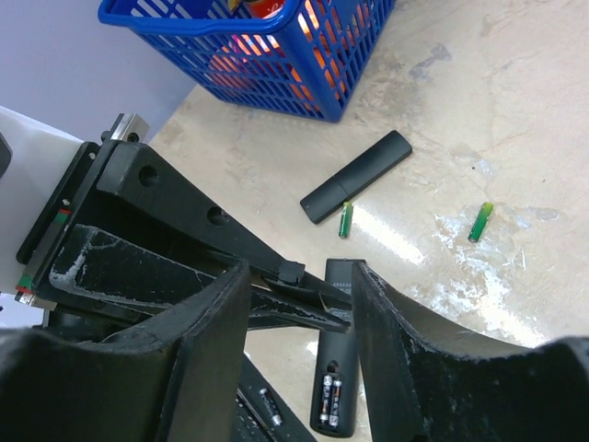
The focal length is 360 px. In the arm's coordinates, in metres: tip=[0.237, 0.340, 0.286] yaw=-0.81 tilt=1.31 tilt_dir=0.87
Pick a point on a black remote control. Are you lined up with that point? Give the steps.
Black remote control: pixel (338, 366)
Going straight down, the gripper lands at: (304, 274)
Error right in the picture: about -0.067 m, after correcting for the viewing angle (in raw pixels, the point is right of the landing spot)
Error up in the picture: about -0.026 m
Picture right, in the arm's axes = (cos(yaw), sin(yaw)) = (cos(-0.81), sin(-0.81)) = (0.689, -0.724)
Picture up, in the arm's axes = (-sin(yaw), cos(yaw)) = (0.724, 0.689)
Move = error right * picture right + error up * picture up = -0.067 * (0.689, -0.724) + (-0.026) * (0.724, 0.689) = (-0.065, 0.031) m
New position = tip + move = (0.237, 0.340) + (-0.065, 0.031) = (0.172, 0.371) m
Distance to move = sqrt((-0.065)^2 + 0.031^2) = 0.072 m
Lined up (within 0.02 m)? 0.072 >= 0.02, so no
